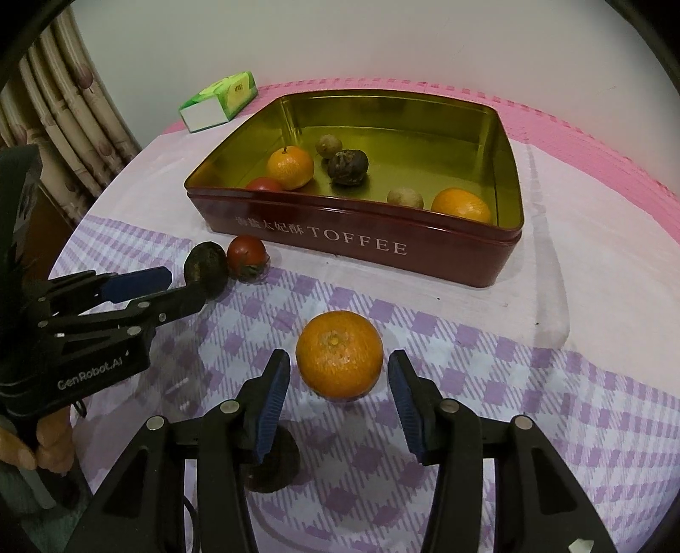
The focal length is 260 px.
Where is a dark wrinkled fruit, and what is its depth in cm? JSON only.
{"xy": [348, 167], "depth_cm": 19.1}
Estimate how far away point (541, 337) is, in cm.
12.1
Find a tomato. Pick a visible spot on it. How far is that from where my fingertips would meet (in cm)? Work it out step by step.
Where the fingertips would meet: pixel (339, 361), depth ≈ 12.9 cm
Tomato: pixel (246, 254), depth ≈ 15.9 cm
Ahead = object depth - fingertip depth = 15.9 - 12.9 = 3.0 cm
Right of the fingertips ≈ -5.9 cm
Down from the fingertips ≈ -5.8 cm
Straight-line distance = √(ahead² + right² + down²) = √(3.0² + (-5.9)² + (-5.8)²) = 8.8 cm
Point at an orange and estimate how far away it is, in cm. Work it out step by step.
Location: (338, 350)
Edges: (339, 311), (339, 399)
Apparent span = 399 - 311 = 88 px
True span ≈ 4.1 cm
Distance from the camera = focal length × true span / apparent span = 260 × 4.1 / 88 = 12.1 cm
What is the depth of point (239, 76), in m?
0.342
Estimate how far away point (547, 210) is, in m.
0.163
